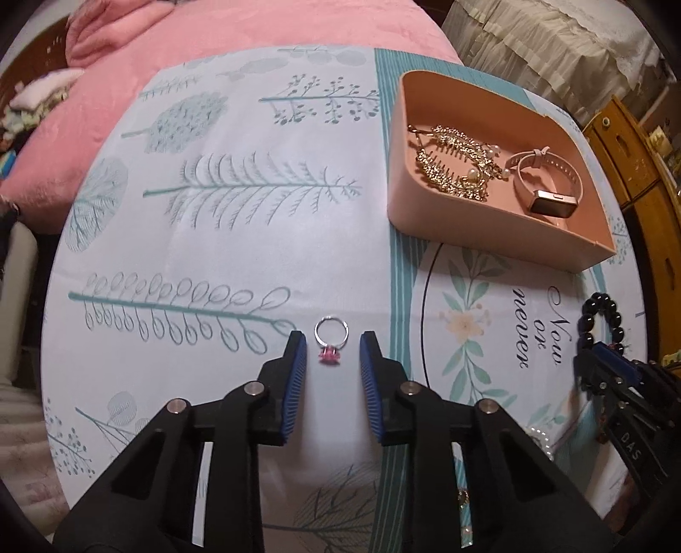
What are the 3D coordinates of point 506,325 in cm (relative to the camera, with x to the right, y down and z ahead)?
(10.9, 3.6, 13.6)

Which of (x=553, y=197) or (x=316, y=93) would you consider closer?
(x=553, y=197)

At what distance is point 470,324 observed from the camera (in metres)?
0.136

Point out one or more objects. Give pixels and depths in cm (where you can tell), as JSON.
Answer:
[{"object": "bracelet", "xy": [602, 308]}, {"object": "silver ring", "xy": [317, 335]}, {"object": "pink tray", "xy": [502, 249], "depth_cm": 14.4}]

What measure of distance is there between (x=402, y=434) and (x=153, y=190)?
21.4cm

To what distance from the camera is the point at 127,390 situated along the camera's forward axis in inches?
4.48

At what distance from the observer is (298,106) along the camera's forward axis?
0.623 ft

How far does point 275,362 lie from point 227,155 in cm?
15.1

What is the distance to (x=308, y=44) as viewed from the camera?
0.782ft

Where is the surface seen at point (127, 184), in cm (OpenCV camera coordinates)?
(-17.6, -7.2, 16.3)

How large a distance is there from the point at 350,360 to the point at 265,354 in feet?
0.144

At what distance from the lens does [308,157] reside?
17.0 centimetres

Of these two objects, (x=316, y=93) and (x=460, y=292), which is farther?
(x=316, y=93)

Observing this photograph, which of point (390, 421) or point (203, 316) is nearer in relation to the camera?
point (390, 421)

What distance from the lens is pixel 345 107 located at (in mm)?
190

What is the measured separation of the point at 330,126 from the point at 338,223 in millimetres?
88

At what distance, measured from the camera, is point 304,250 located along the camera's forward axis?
0.147m

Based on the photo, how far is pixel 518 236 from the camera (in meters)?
0.126
